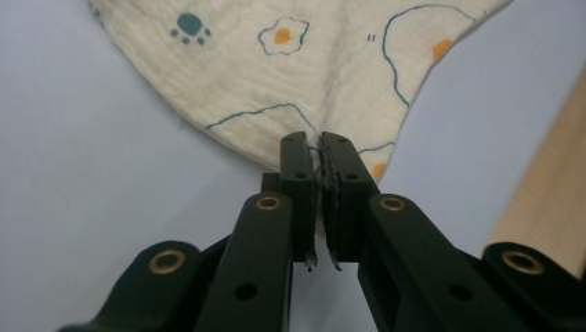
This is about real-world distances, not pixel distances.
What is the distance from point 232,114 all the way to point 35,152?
7.9cm

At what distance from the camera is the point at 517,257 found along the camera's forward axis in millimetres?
60

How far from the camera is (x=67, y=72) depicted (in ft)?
0.437

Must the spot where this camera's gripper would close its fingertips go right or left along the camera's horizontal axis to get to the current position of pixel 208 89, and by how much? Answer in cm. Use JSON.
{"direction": "left", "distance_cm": 4.0}

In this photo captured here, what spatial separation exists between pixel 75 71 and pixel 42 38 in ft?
0.085

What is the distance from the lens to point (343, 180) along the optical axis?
0.261 feet

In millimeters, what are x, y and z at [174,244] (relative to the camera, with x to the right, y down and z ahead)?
(-24, 16, 62)

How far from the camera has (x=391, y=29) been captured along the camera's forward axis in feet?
0.531

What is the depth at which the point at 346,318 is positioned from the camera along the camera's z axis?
106mm

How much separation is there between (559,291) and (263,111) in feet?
0.330

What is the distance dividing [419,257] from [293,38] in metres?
0.121

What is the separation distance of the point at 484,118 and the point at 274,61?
0.358 ft

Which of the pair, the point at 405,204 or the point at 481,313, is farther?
the point at 405,204

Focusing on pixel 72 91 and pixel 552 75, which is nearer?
pixel 72 91

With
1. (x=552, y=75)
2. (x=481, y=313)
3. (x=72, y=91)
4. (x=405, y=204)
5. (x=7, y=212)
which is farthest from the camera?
(x=552, y=75)

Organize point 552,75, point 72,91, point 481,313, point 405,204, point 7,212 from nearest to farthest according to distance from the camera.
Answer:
point 481,313 → point 405,204 → point 7,212 → point 72,91 → point 552,75

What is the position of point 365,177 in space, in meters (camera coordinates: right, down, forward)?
(0.020, 0.003, 0.081)

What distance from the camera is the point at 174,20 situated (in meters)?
0.133

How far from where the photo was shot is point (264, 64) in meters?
0.133

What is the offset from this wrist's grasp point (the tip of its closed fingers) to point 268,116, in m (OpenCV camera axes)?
(-0.014, -0.015, 0.012)

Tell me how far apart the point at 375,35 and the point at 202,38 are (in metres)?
0.089

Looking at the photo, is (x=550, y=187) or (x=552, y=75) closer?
(x=550, y=187)

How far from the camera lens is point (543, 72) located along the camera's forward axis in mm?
171

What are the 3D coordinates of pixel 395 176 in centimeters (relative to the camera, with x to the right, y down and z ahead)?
(4.4, 0.4, 12.9)

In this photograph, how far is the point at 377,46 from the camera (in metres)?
0.152

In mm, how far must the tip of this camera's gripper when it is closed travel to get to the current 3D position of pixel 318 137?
12

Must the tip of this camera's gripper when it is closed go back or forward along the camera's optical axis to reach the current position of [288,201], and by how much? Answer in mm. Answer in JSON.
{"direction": "back", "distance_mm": 31}
